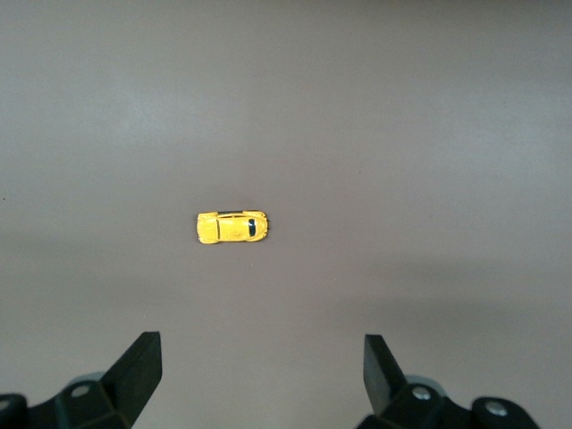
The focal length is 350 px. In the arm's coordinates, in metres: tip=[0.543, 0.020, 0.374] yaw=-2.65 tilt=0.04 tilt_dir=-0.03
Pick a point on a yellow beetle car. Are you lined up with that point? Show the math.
Yellow beetle car: pixel (247, 225)
Where the gripper would land: (286, 231)
Gap right in the image: about -0.055 m
Gap up in the image: about 0.014 m
Image right, in the arm's axes = (cos(yaw), sin(yaw)) = (cos(-2.65), sin(-2.65)) = (-0.882, -0.472)
Image up, in the arm's axes = (-sin(yaw), cos(yaw)) = (0.472, -0.882)
Move = gap right * image right + gap up * image up = -0.055 * (-0.882, -0.472) + 0.014 * (0.472, -0.882) = (0.055, 0.014) m
Goal = tip + move = (0.543, 0.020) + (0.055, 0.014) = (0.598, 0.034) m
Length of the move = sqrt(0.055^2 + 0.014^2) = 0.057 m
Lined up (within 0.02 m)? 0.057 >= 0.02, so no
